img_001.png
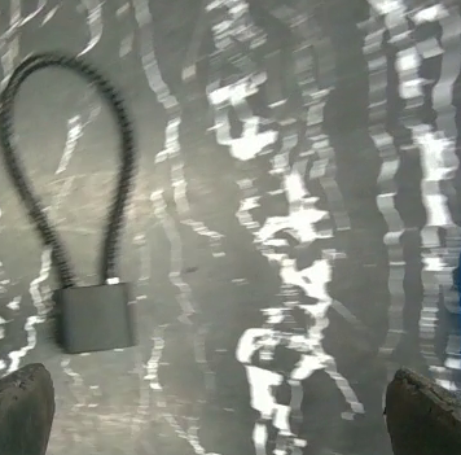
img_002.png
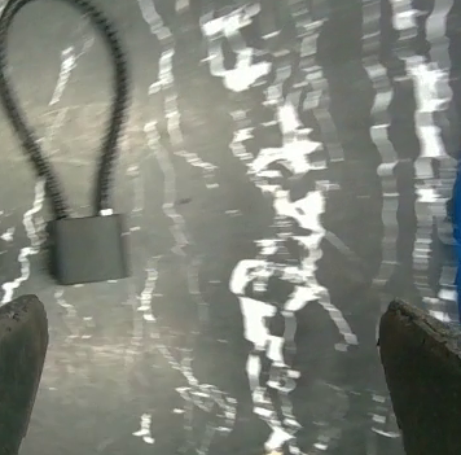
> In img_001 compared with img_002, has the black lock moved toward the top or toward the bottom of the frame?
Toward the bottom
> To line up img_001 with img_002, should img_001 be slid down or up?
Up
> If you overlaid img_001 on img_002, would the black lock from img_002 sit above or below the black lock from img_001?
Above
